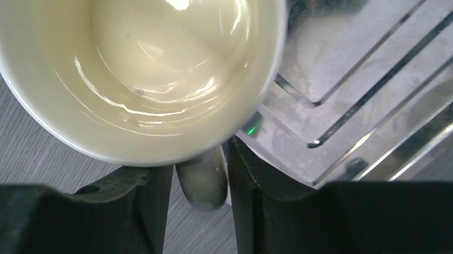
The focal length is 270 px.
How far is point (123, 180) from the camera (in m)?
0.084
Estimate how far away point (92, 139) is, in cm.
9.3
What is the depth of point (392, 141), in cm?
18.7
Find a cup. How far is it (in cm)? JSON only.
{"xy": [135, 43], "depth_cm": 14.8}
